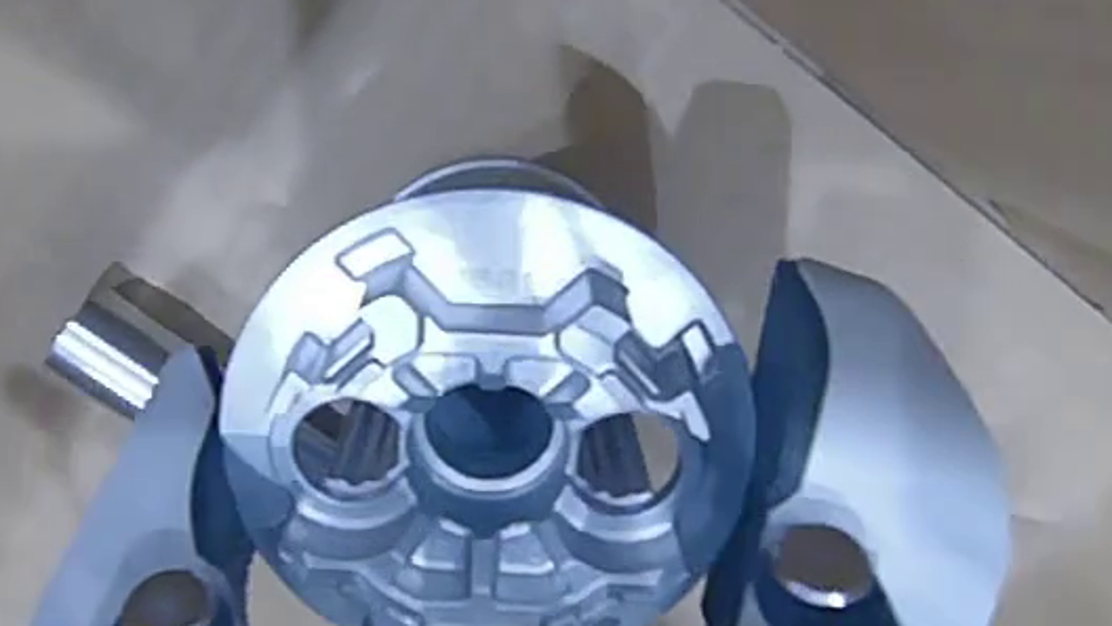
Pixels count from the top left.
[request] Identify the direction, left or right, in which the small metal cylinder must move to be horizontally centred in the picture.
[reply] right
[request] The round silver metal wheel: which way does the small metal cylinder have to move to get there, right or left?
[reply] right
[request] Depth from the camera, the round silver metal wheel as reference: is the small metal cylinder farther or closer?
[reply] farther
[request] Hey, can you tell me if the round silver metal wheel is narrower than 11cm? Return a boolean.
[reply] true
